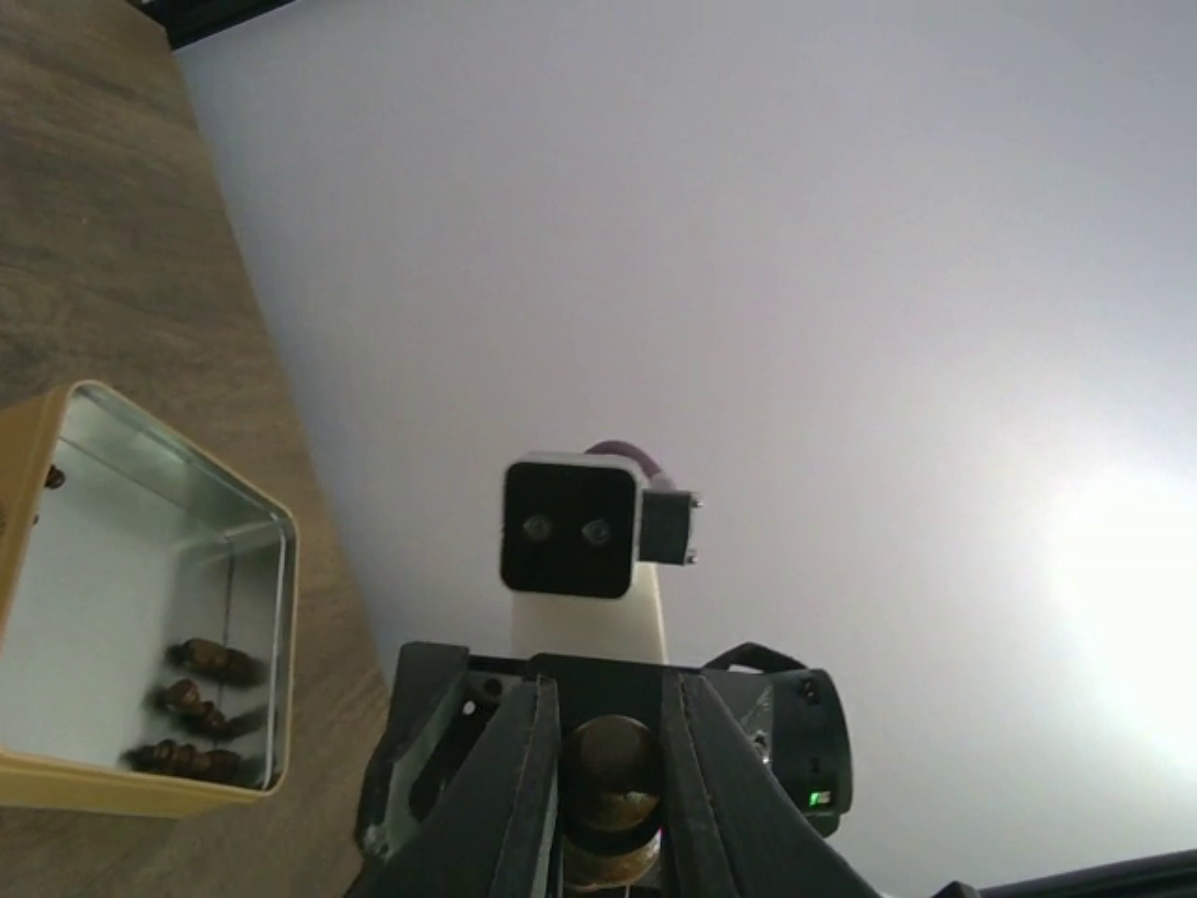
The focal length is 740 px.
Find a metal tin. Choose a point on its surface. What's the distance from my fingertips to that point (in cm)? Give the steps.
Where the fingertips would meet: at (610, 722), depth ≈ 9.5 cm
Metal tin: at (156, 550), depth ≈ 44.1 cm
Forward = object depth - fingertip depth = 44.1 - 9.5 = 34.6 cm
Right of the fingertips ≈ -27.4 cm
Down from the fingertips ≈ 2.3 cm
Straight-line distance = √(forward² + right² + down²) = √(34.6² + (-27.4)² + 2.3²) = 44.2 cm
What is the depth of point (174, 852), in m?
0.394
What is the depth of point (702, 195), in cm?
65.4
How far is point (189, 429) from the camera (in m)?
0.507
